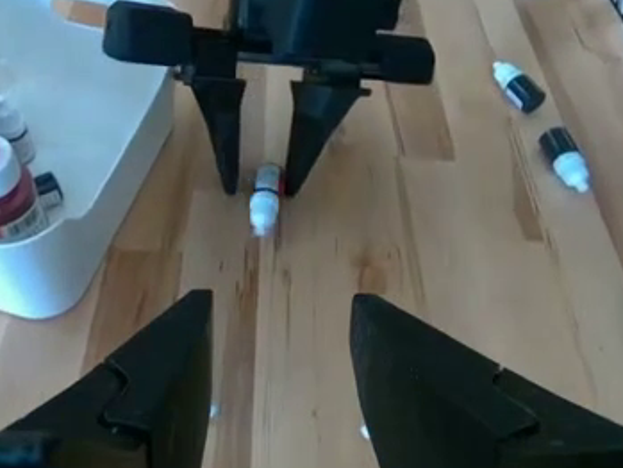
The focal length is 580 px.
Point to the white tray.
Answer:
(102, 179)

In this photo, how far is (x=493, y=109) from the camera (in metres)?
0.467

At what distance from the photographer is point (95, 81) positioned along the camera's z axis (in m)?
0.390

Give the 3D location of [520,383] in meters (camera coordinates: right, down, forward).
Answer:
(0.026, 0.019, 0.076)

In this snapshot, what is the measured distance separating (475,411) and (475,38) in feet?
1.679

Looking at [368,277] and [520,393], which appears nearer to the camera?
[520,393]

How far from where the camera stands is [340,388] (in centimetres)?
31.1

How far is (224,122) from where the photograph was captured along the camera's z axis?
332 millimetres

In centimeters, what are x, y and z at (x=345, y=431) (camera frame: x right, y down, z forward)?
(1.6, 10.0, 29.8)

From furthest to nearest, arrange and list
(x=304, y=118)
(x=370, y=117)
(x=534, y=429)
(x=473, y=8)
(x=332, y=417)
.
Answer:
(x=473, y=8) → (x=370, y=117) → (x=304, y=118) → (x=332, y=417) → (x=534, y=429)

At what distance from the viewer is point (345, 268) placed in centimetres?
35.5

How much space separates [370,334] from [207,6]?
468 millimetres

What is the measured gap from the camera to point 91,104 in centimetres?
39.4

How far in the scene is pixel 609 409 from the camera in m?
0.330

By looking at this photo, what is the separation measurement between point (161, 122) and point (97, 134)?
0.056 m

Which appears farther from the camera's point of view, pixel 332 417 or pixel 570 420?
pixel 332 417

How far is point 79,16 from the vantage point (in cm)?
36.4

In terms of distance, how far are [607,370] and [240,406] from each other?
206 mm
